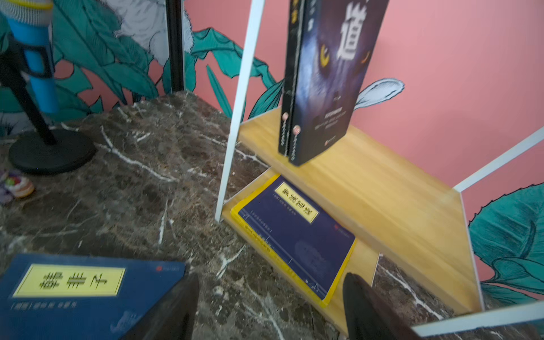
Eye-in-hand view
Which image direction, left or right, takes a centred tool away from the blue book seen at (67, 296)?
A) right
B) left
A
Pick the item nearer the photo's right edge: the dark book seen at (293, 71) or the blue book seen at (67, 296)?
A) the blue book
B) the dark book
B
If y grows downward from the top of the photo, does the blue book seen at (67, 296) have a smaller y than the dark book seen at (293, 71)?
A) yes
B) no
B
